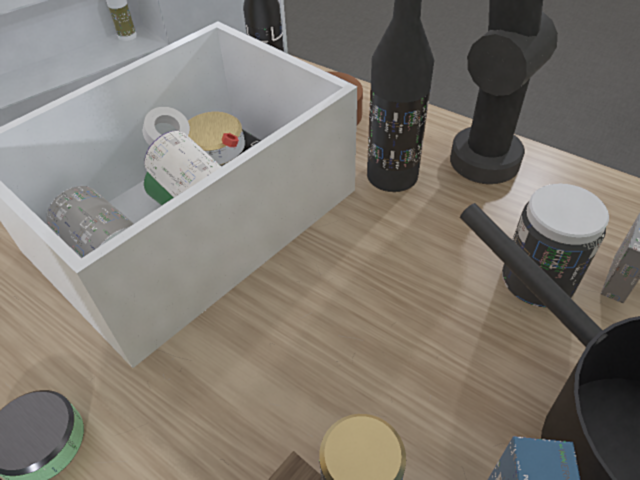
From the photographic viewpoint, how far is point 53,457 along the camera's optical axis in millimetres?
508

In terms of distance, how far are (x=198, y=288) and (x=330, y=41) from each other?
2.399 meters

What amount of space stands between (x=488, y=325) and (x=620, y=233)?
24.2 cm

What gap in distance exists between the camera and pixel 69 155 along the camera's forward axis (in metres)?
0.694

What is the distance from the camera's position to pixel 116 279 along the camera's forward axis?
0.515 meters

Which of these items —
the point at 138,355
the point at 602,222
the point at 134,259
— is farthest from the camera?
the point at 138,355

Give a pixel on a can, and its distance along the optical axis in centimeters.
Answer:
[38, 435], 51.8 centimeters

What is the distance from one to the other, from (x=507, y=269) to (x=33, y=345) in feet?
1.832

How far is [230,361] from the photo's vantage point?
1.982ft

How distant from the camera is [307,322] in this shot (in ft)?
2.083

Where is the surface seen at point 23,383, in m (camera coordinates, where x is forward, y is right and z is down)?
(0.594, -0.324, 0.157)

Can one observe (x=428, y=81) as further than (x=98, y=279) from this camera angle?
Yes

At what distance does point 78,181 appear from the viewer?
2.373 feet

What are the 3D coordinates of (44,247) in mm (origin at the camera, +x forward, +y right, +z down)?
(529, -268, 7)

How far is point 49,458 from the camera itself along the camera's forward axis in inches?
19.92

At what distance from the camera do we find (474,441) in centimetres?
53.7

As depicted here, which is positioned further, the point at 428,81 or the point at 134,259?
the point at 428,81

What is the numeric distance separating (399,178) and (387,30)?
204mm
